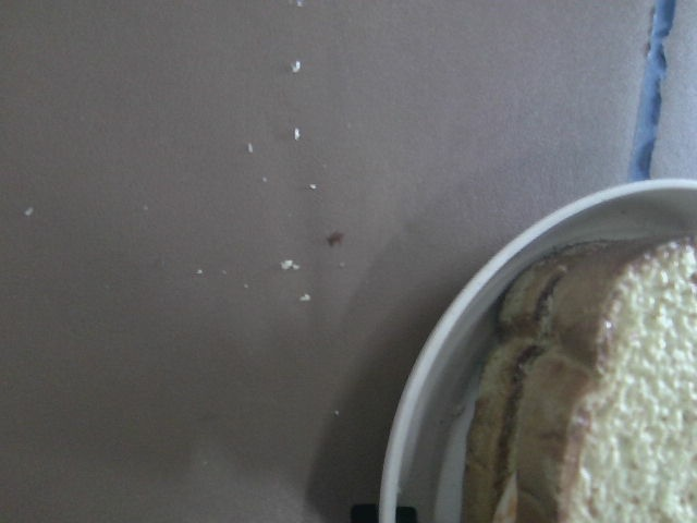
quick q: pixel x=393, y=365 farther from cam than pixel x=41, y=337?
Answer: yes
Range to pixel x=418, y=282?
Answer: 163 millimeters
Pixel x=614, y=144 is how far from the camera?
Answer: 180 millimeters
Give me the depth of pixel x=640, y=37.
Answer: 181 millimeters
